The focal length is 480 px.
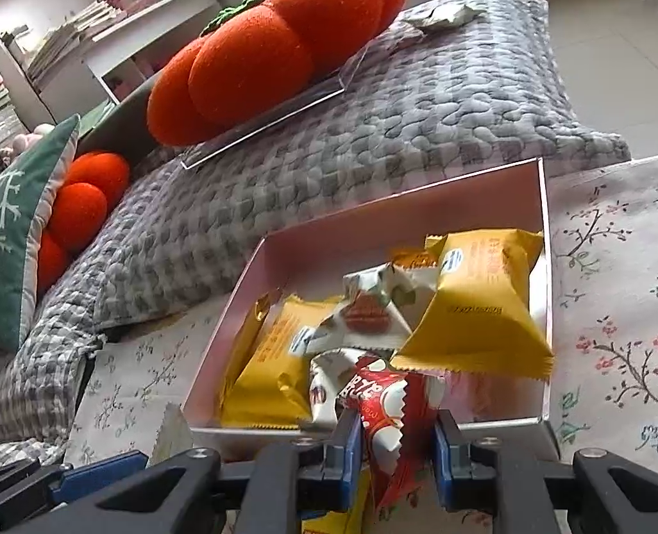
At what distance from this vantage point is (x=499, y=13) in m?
0.557

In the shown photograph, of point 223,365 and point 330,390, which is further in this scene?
point 223,365

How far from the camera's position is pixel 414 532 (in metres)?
0.214

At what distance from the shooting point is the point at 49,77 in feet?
4.153

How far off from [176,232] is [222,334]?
184 millimetres

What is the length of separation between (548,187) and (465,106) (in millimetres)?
100

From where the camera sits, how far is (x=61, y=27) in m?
1.140

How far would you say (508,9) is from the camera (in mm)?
586

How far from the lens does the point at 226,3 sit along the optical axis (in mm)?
1982

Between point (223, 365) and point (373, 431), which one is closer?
point (373, 431)

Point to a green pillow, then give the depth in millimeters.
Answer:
(2, 241), 608 millimeters

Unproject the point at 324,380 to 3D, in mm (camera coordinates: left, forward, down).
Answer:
(3, 252, 61)

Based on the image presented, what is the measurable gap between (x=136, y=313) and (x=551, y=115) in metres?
0.483

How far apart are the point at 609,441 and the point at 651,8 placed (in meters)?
1.764

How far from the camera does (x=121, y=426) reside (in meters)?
0.433

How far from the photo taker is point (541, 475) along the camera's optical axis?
0.073m

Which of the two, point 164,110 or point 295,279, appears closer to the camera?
point 295,279

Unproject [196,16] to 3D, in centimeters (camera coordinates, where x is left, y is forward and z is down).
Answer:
(63.0, 190.7, -113.7)
